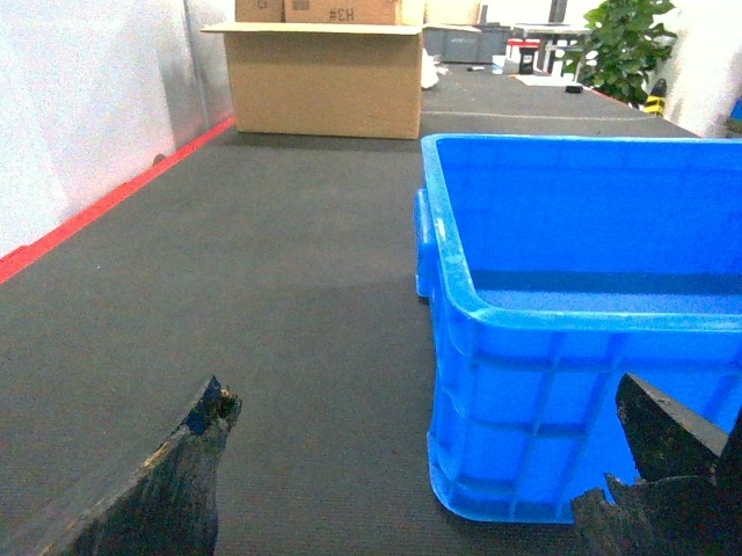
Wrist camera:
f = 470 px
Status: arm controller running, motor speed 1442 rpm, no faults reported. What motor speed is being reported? 1442 rpm
Gripper-to-box at <522, 394> alignment offset, please. In cm, please. Roughly is fine. Reply in plain English. Shift it 6 centimetres right and 10 centimetres down.
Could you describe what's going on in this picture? A bright blue plastic container sits on a dark grey surface with dark gripper fingers reaching in from the bottom edge. Cardboard boxes stand further back, along with some grey containers and a leafy green plant. A red strip runs along the left edge of the surface beside a pale wall or panel.
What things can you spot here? Blue bin, cardboard boxes, grey containers, plant, gripper fingers
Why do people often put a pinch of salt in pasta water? It seasons the pasta as it cooks, so it tastes better.
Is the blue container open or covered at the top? It is open at the top, with no lid on it.
